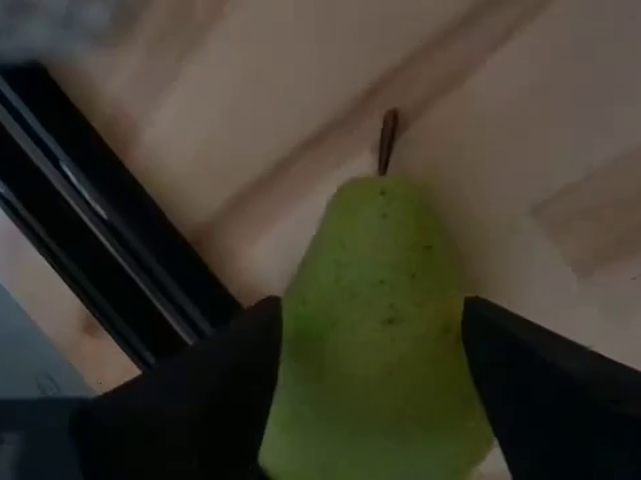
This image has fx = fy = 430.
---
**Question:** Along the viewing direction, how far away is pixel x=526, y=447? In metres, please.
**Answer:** 0.076

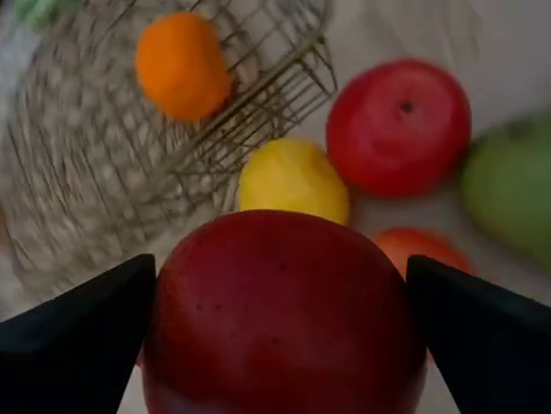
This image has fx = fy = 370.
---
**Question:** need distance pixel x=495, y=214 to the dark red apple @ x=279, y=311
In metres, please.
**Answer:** 0.157

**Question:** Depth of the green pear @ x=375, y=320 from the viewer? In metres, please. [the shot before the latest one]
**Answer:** 0.109

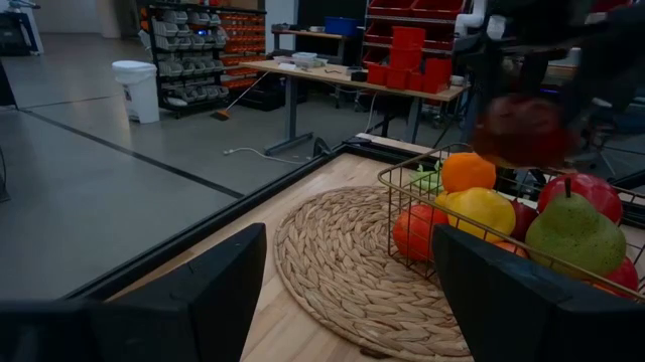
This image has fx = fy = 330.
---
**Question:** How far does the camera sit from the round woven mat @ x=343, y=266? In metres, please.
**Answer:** 0.429

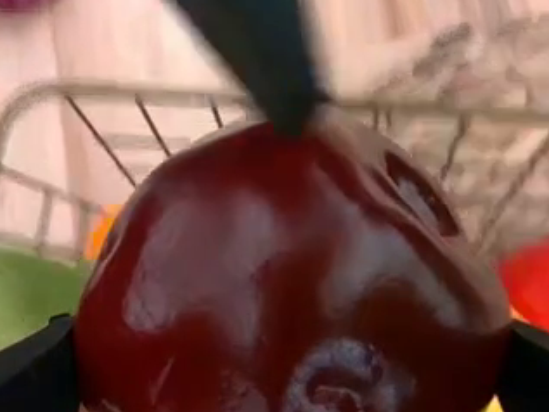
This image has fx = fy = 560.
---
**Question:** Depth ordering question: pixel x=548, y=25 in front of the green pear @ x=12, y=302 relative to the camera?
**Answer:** no

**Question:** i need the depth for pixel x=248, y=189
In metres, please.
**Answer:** 0.082

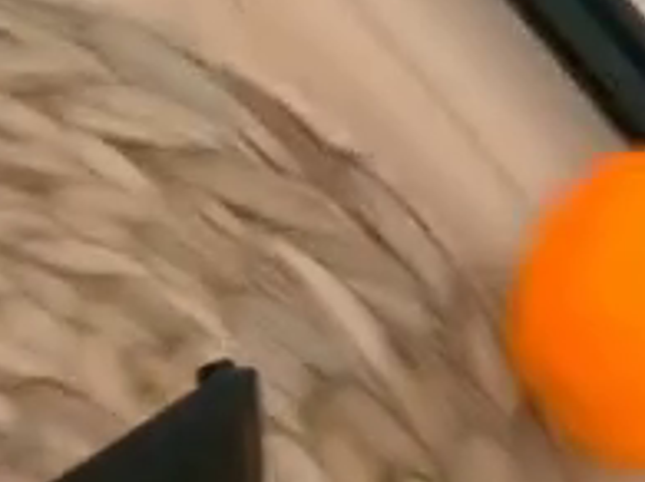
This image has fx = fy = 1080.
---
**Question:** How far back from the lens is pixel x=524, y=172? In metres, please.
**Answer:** 0.297

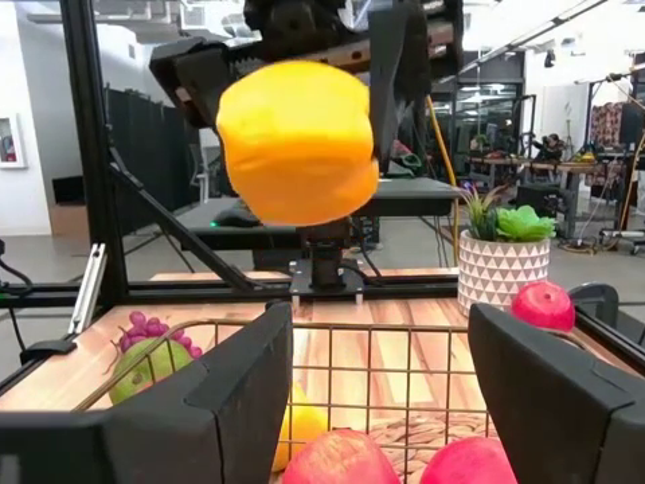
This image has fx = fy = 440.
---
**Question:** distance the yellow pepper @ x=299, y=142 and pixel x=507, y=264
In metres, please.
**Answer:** 0.495

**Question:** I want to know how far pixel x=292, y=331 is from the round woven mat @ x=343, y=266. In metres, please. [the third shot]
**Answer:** 0.112

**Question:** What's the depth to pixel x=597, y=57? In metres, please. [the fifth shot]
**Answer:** 0.293

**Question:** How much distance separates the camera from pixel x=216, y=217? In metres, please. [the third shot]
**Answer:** 0.508

